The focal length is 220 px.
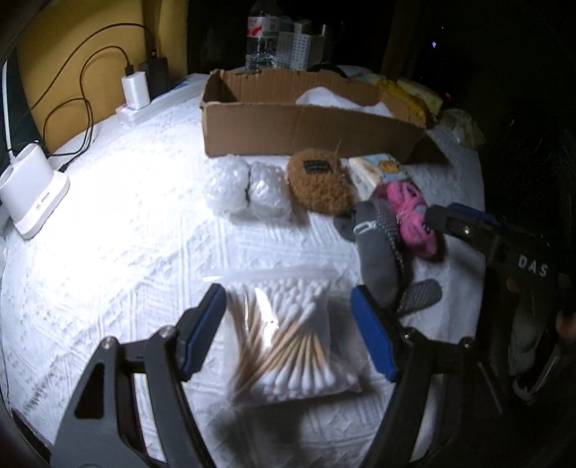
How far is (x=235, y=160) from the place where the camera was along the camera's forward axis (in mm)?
169

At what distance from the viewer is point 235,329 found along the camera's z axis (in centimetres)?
10.7

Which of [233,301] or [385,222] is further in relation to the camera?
[385,222]

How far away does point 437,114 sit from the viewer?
38.4 centimetres

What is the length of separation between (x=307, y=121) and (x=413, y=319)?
20.2cm

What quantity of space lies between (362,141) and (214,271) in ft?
0.67

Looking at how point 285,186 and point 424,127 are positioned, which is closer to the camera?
point 285,186

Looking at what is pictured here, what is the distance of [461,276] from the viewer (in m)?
0.18

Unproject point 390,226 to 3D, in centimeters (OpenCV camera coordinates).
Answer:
(7.8, -0.4, 15.4)

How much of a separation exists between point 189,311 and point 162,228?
0.11 meters

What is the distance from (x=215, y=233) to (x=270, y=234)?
45mm

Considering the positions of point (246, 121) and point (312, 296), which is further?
point (246, 121)

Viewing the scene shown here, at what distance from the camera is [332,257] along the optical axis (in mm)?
173

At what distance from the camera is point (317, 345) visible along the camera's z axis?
10.2 cm

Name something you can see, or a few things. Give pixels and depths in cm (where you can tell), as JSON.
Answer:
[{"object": "plush", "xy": [410, 212], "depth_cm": 16.9}, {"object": "power strip", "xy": [157, 107], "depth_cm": 26.9}, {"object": "white charger stand", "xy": [32, 187]}]

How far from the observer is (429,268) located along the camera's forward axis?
17.8 cm

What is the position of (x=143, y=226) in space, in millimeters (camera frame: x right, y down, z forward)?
(-125, -4, 163)

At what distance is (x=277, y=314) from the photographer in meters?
0.11
